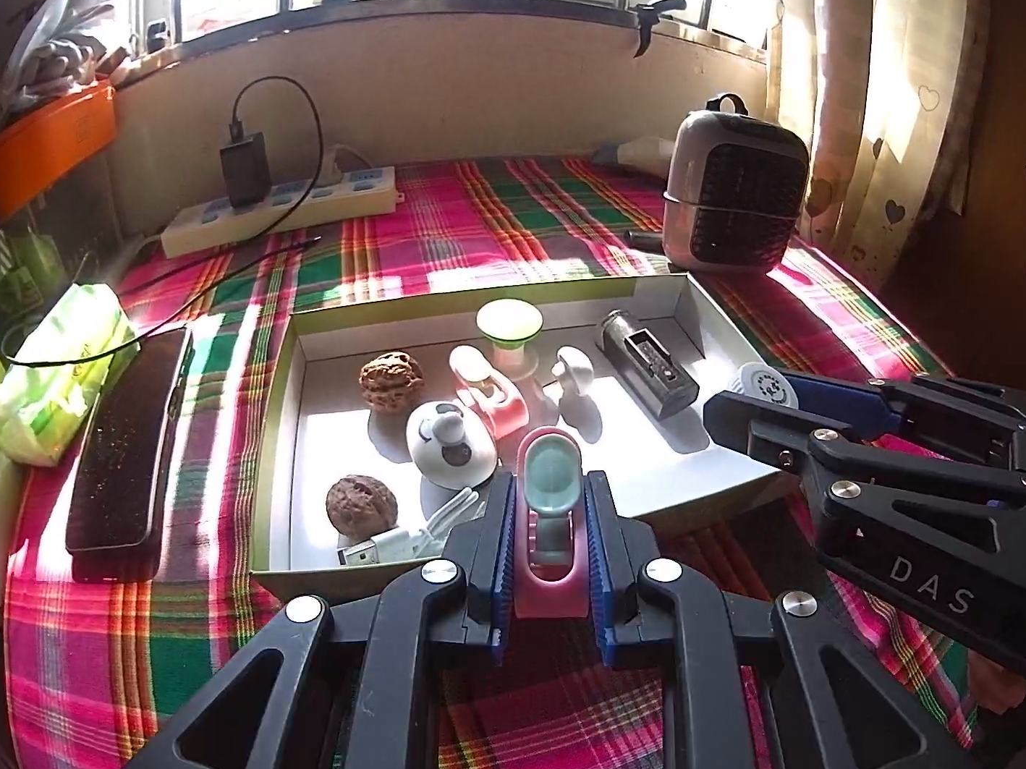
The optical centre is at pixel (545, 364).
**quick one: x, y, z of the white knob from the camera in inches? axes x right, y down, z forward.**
(0.5, 0.0, 8.6)

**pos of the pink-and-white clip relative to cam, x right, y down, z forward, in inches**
(-1.1, 0.4, 8.1)

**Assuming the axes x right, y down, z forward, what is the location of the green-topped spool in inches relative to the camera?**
(-0.7, -0.8, 8.7)

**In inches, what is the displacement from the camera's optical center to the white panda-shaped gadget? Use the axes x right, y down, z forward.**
(-1.6, 1.2, 7.1)

